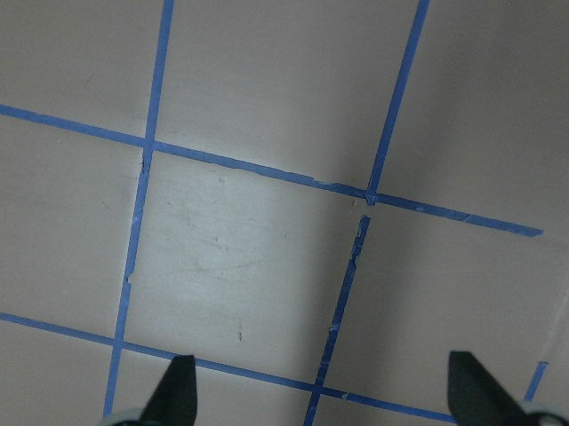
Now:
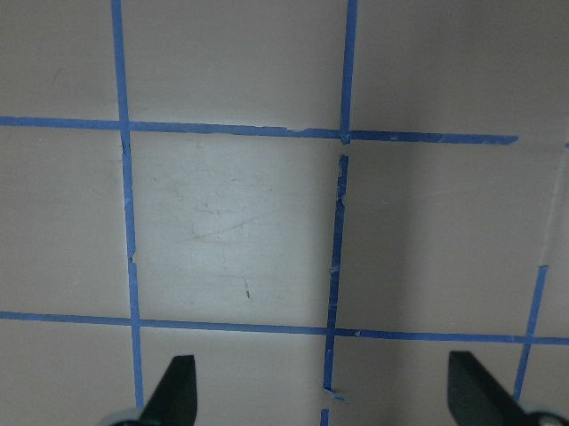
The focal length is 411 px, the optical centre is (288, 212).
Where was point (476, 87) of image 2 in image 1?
[510, 174]
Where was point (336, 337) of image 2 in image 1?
[322, 396]
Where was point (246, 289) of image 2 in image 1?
[239, 331]
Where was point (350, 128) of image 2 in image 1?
[378, 190]
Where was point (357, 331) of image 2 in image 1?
[345, 393]
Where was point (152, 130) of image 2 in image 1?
[176, 153]
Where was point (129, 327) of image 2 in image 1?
[110, 348]
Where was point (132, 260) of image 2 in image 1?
[127, 280]
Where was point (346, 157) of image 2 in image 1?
[367, 218]
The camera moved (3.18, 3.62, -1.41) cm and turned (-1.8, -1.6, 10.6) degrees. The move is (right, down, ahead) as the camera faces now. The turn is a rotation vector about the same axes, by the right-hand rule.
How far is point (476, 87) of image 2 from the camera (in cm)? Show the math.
Same point in image 1: (510, 174)
Lens distortion: small
Without the rotation = (510, 174) rotated by (1.8, 1.6, -10.6) degrees = (514, 118)
Disparity in x = 514 - 476 = 38 px
Pixels from centre = 514 - 288 = 226 px
Depth = (focal length × move right - pixels from centre × move ahead) / disparity = (411 × 3.18 - 226 × (-1.41)) / 38 = (1306.98 - (-318.66)) / 38 = 1625.64 / 38 = 42.8 cm
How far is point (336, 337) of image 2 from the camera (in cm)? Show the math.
Same point in image 1: (322, 396)
Lens distortion: small
Without the rotation = (322, 396) rotated by (1.8, 1.6, -10.6) degrees = (365, 371)
Disparity in y = 371 - 337 = 34 px
Pixels from centre = 371 - 212 = 159 px
Depth = (focal length × move down - pixels from centre × move ahead) / disparity = (411 × 3.62 - 159 × (-1.41)) / 34 = (1487.82 - (-224.19)) / 34 = 1712.01 / 34 = 50.4 cm
